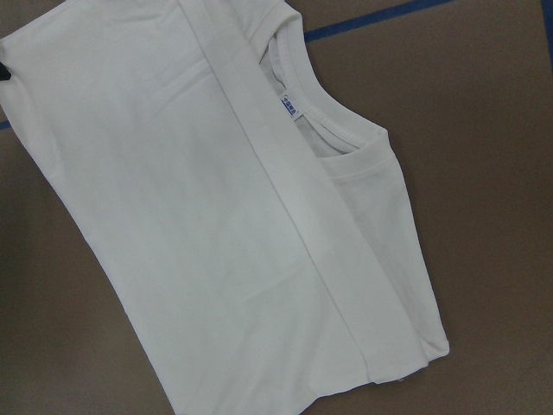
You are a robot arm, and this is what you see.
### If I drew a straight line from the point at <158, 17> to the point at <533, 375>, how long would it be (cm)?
Around 50.8 centimetres.

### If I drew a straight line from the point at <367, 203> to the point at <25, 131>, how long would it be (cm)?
Around 41.6 centimetres.

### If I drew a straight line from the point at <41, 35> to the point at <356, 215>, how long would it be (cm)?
Around 43.3 centimetres.

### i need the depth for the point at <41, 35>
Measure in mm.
Around 482 millimetres.

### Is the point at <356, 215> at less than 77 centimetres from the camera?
Yes.

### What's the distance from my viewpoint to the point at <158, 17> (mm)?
Around 437 millimetres.

